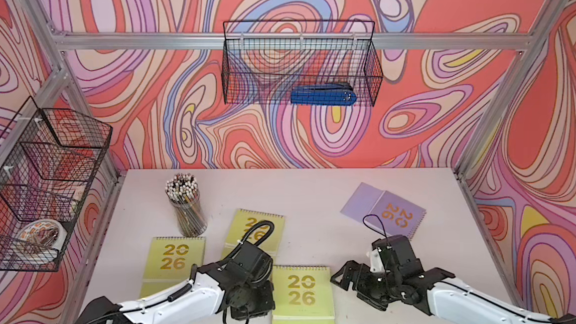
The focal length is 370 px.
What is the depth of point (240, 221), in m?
1.09
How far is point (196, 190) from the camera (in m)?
0.95
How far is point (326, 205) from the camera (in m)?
1.14
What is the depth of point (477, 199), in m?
1.21
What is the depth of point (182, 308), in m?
0.53
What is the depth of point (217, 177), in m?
1.26
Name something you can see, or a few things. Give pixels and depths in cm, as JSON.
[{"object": "clear cup of coloured pencils", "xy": [183, 190], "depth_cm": 92.7}]
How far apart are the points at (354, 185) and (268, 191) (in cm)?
29.0
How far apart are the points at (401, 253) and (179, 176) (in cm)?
58.3
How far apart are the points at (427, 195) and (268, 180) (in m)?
0.52
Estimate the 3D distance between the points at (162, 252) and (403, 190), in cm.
77.1
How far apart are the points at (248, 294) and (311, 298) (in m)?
0.23
